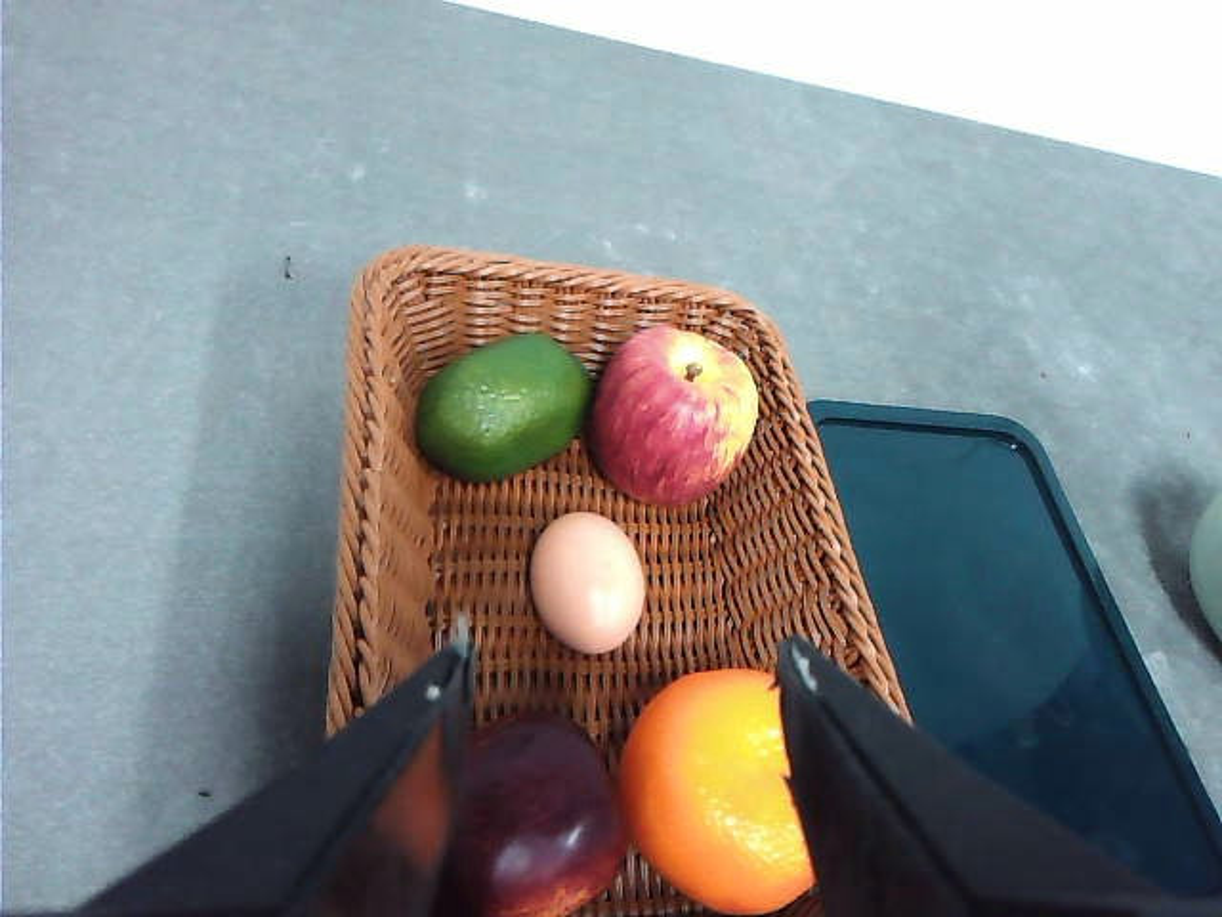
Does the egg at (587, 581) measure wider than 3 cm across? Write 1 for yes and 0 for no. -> 1
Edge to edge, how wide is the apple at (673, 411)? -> Close to 69 mm.
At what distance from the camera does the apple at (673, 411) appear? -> 351 mm, roughly.
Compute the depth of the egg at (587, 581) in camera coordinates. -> Approximately 327 mm.
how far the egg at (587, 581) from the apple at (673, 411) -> They're about 77 mm apart.
